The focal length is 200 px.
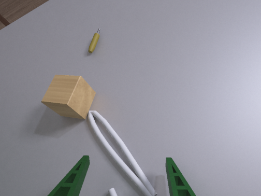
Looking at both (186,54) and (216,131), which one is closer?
(216,131)

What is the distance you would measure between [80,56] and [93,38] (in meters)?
0.034

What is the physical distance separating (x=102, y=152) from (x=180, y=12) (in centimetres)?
22.1

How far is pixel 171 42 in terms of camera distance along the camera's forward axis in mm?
261

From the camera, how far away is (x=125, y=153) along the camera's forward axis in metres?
0.196

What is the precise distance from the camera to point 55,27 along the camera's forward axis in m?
0.371

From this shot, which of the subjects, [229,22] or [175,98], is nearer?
[175,98]

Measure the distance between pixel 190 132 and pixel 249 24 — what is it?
0.156 meters

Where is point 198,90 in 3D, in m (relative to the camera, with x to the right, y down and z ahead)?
(0.074, -0.008, 0.213)

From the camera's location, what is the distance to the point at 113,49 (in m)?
0.290

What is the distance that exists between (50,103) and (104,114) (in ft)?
0.200

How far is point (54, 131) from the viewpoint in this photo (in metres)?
0.247

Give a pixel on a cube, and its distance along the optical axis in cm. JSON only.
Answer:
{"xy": [69, 96], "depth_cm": 21.6}

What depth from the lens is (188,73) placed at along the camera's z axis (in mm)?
228

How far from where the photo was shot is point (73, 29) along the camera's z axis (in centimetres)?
34.8

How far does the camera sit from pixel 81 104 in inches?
9.17

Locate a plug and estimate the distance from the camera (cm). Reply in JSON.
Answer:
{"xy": [94, 41], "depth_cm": 30.1}

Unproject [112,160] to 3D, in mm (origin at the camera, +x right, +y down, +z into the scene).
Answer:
(-19, 64, 203)

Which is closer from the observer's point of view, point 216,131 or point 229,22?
point 216,131
